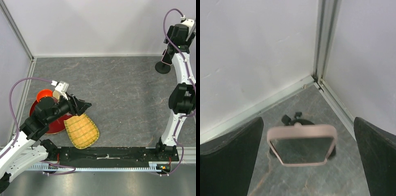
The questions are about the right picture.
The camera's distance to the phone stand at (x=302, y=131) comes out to sixteen centimetres.
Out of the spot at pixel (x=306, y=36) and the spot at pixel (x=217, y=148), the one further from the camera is the spot at pixel (x=306, y=36).
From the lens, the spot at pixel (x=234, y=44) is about twenty-seven centimetres away.
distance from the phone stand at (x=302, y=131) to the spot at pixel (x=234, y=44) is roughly nineteen centimetres
